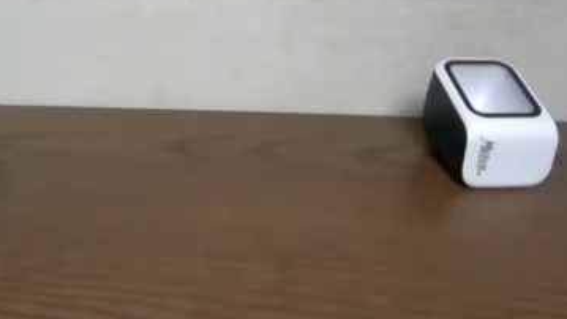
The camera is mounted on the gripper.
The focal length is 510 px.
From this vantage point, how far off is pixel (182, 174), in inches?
Approximately 18.8 in.
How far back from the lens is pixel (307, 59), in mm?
Depth: 596 mm.
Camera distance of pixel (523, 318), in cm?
It's roughly 36.0 cm from the lens.
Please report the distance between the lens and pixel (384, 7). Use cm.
Roughly 58.2 cm from the viewpoint.
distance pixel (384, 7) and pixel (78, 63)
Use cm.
About 34.2 cm.
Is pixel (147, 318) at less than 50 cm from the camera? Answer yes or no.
Yes
